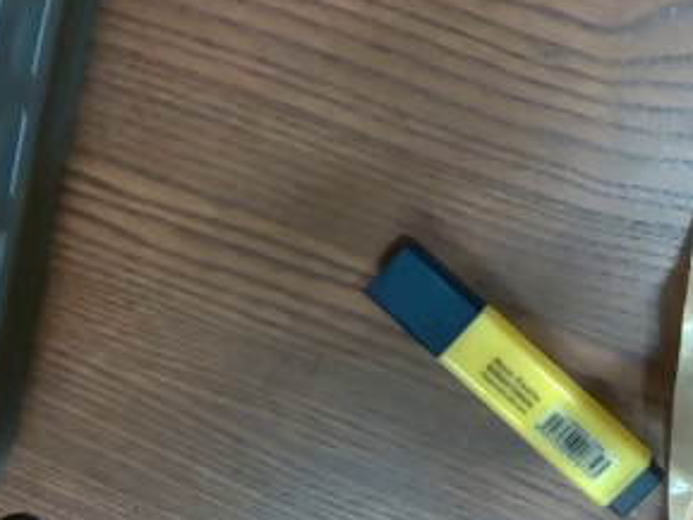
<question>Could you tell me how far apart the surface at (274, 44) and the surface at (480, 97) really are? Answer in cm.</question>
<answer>7.2 cm</answer>
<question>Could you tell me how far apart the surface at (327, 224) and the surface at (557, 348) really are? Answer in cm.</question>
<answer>9.0 cm</answer>
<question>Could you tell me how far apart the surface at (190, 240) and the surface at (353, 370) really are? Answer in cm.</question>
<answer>7.3 cm</answer>
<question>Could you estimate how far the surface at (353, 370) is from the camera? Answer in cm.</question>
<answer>27.6 cm</answer>
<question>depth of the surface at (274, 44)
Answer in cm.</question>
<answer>27.1 cm</answer>
